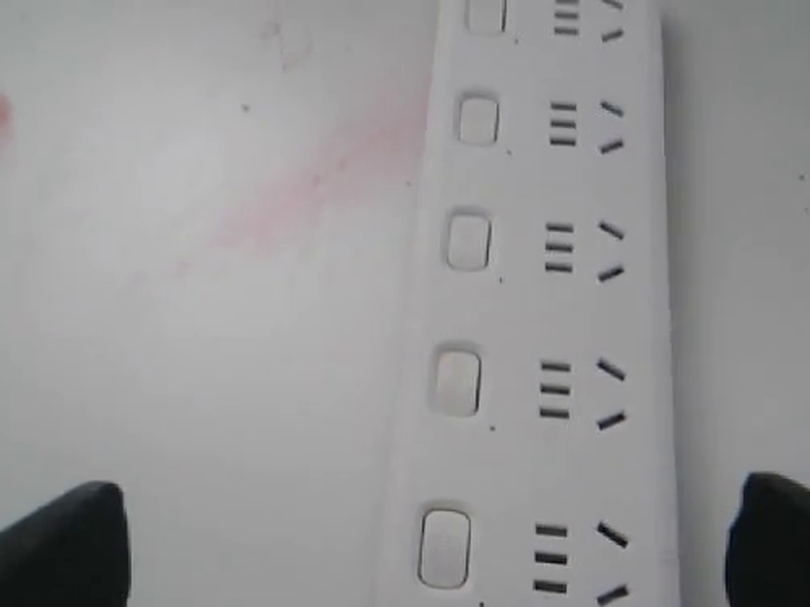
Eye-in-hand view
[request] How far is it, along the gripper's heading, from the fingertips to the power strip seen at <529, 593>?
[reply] It's 2.1 inches.
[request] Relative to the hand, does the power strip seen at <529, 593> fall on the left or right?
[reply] From what I can see, right.
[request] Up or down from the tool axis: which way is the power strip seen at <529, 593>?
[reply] The gripper should go down.
